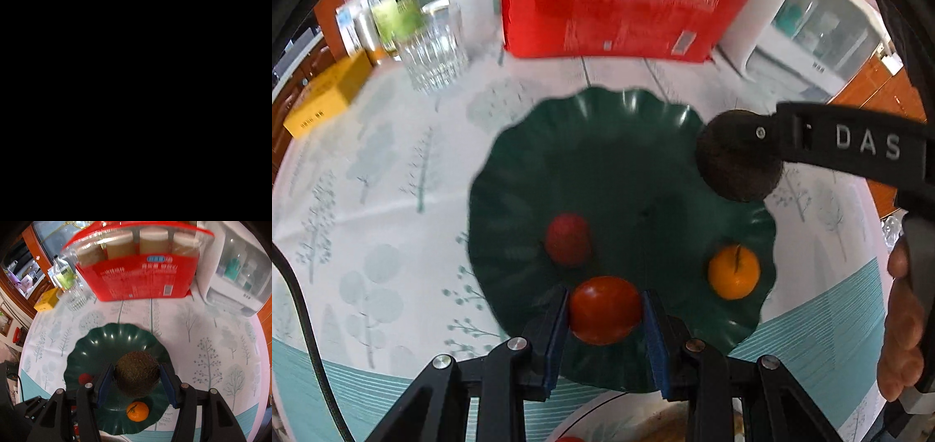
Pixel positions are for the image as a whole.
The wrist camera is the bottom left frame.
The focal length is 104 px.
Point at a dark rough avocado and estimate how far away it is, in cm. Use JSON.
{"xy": [137, 374], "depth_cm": 10.3}
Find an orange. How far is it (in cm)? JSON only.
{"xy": [137, 411], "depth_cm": 14.1}
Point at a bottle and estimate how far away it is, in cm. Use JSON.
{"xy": [64, 272], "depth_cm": 27.3}
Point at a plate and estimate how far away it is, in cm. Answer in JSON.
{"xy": [102, 345], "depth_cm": 22.9}
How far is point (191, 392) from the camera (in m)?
0.065
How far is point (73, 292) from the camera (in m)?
0.275
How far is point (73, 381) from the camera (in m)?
0.194
